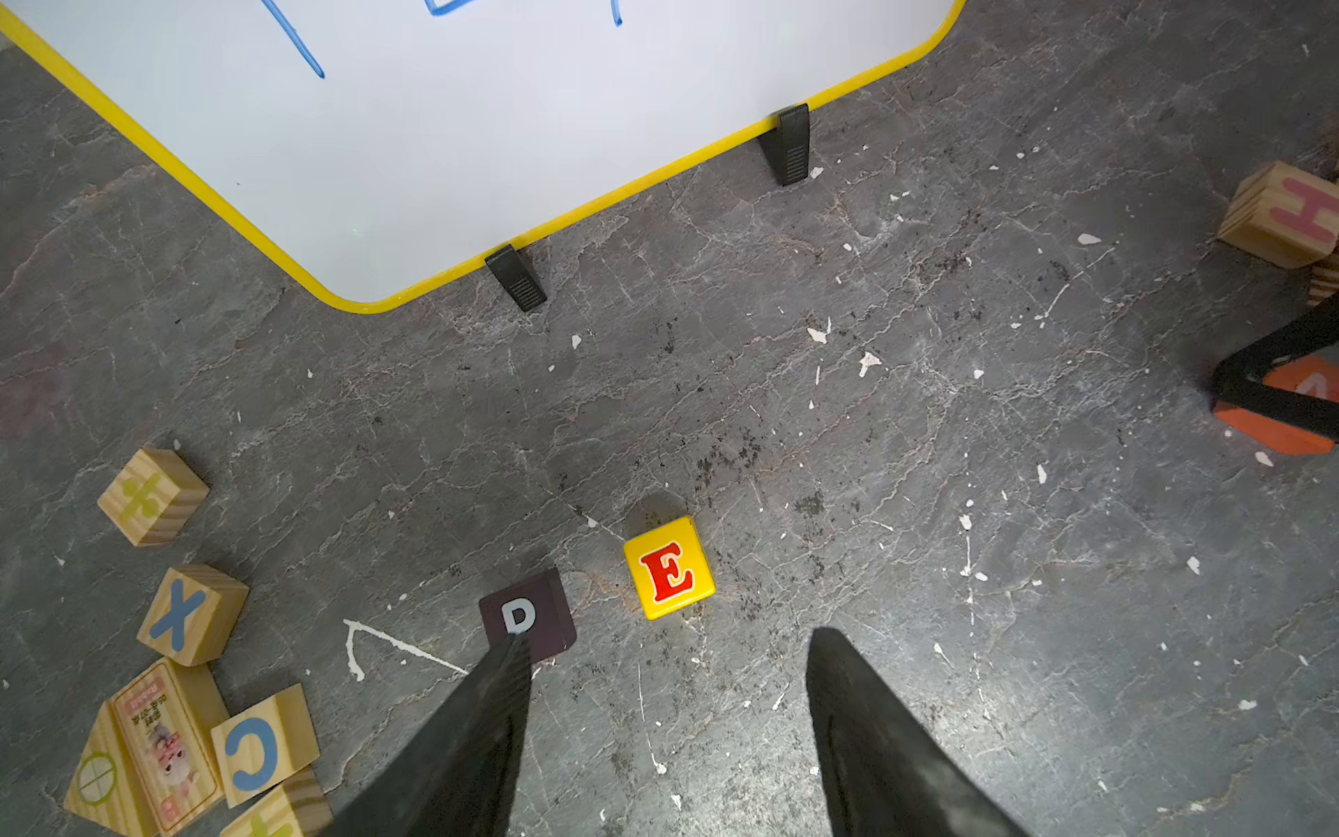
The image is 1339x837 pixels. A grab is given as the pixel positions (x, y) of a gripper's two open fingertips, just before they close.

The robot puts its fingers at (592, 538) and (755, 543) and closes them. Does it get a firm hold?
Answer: Yes

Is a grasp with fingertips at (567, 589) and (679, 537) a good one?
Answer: No

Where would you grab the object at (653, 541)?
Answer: [[614, 585], [729, 538]]

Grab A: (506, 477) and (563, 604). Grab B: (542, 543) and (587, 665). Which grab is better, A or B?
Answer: B

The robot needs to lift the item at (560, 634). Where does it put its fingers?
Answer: [[501, 555], [568, 683]]

